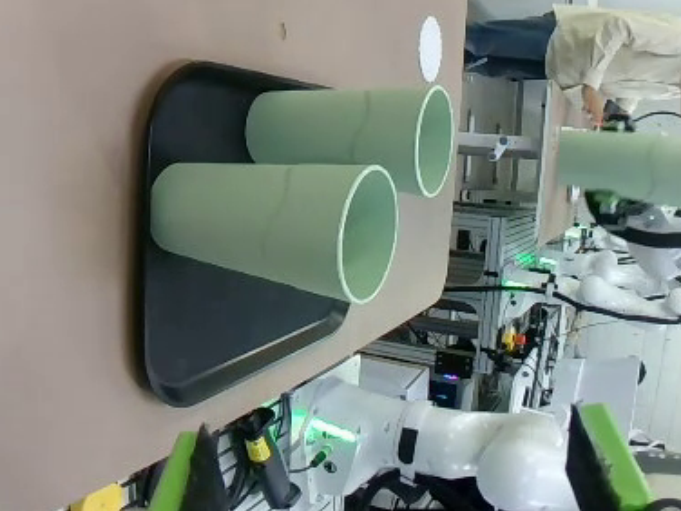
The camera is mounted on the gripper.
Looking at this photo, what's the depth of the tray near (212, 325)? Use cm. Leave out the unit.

52.3

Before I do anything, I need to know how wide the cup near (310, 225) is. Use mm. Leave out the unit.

71

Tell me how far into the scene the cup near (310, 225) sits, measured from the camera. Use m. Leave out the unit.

0.373

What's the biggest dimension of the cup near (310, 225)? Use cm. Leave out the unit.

17.0

